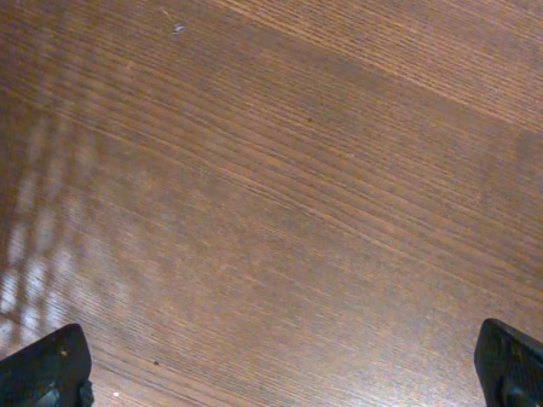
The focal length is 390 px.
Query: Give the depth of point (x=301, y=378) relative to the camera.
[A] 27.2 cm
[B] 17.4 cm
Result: A
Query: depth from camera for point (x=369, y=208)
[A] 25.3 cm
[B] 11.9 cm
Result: A
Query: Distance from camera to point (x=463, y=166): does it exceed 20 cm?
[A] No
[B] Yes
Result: B
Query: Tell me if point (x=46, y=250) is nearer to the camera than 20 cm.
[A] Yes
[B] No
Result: B
